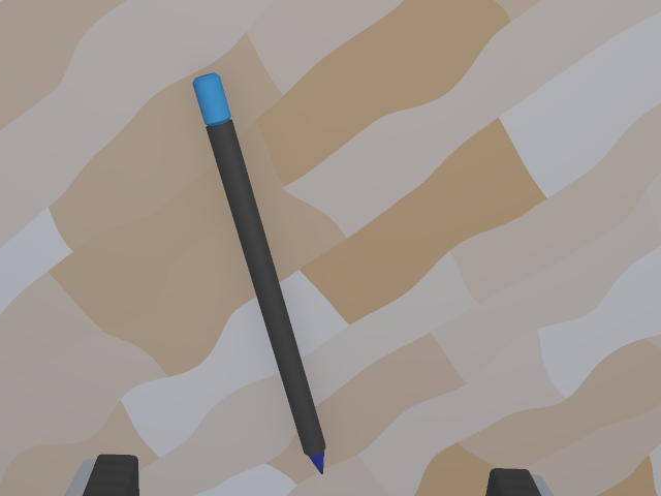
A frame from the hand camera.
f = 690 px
**Question:** Could you estimate how far the spot at pixel (463, 305) is from the camera (centimeters)? Roughly is fine.
**Answer:** 21 centimeters

**Question:** What distance separates the spot at pixel (589, 374) from the pen located at (259, 261) (centimeters)? Roughly is fine.
**Answer:** 11 centimeters

**Question:** How far from the spot at pixel (463, 305) is the spot at pixel (339, 302) (centimeters)? Roughly is fine.
**Answer:** 4 centimeters

**Question:** Length of the straight line joining the spot at pixel (199, 159) and the spot at pixel (570, 3) (centimeters)? Roughly is fine.
**Answer:** 10 centimeters

**Question:** How far off is the pen located at (259, 261) from whoever took this picture (centimeters)? Roughly is fine.
**Answer:** 19 centimeters

**Question:** Is the distance from the camera to the spot at pixel (589, 374) smaller than the distance from the camera to the spot at pixel (308, 100)? Write 1 for yes and 0 for no.
**Answer:** 0

**Question:** the depth at the spot at pixel (659, 259) (centimeters)? Roughly is fine.
**Answer:** 21 centimeters

